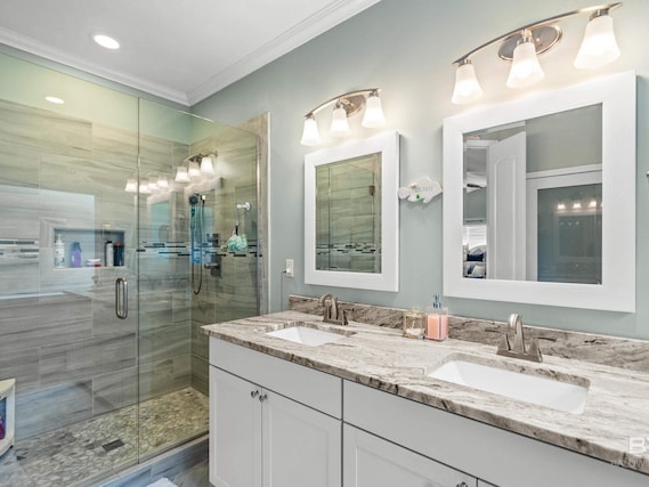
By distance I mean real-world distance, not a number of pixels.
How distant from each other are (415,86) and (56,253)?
2316mm

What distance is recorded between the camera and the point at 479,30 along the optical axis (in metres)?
1.38

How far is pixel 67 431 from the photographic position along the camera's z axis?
87.4 inches

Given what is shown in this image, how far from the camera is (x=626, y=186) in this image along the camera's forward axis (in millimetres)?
1062

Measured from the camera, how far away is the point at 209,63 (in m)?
2.46

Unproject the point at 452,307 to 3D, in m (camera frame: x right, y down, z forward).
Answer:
(0.55, 0.28, 1.46)

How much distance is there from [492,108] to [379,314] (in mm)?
1034

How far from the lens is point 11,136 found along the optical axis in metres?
2.04

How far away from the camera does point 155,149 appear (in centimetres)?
228

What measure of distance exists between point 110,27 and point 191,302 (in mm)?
1740

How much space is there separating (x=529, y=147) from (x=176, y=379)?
251 cm

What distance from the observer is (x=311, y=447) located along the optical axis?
3.99 ft

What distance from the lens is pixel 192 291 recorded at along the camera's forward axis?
2.41 metres

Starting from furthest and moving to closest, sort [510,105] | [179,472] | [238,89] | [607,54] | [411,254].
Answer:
[238,89] > [179,472] > [411,254] > [510,105] > [607,54]

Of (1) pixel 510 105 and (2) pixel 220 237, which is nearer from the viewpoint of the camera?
(1) pixel 510 105

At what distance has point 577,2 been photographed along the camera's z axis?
1.17 meters

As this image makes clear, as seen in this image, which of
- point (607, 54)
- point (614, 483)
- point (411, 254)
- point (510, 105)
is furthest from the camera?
point (411, 254)

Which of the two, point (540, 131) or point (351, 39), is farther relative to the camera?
point (351, 39)

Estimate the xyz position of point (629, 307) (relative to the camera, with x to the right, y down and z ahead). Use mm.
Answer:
(977, 205, 1060)

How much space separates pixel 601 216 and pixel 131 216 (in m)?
2.48

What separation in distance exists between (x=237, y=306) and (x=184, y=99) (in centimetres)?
187

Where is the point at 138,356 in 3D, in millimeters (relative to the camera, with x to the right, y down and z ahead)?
(-1248, 761, 2378)

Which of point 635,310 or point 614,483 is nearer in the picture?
point 614,483
